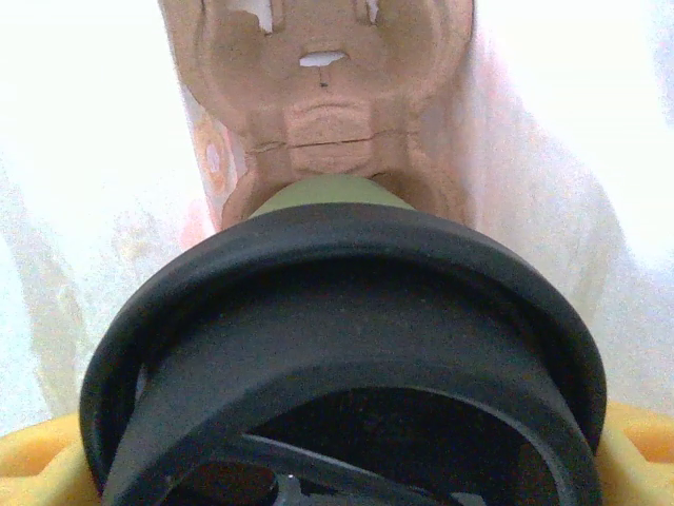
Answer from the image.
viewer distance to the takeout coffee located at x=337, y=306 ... 6.2 centimetres
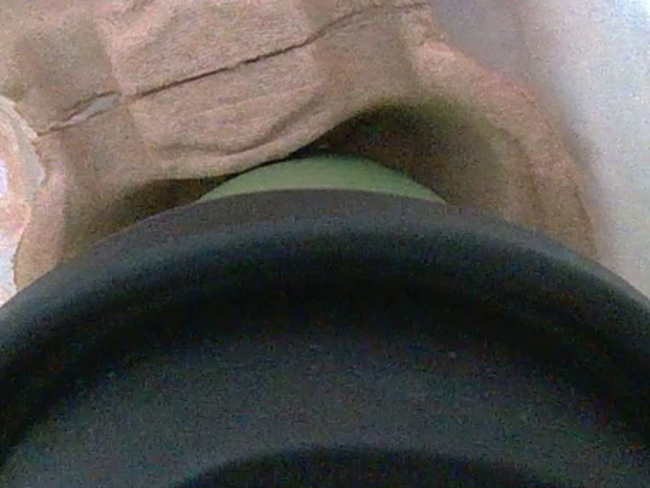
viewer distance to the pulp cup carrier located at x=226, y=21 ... 12.0 centimetres
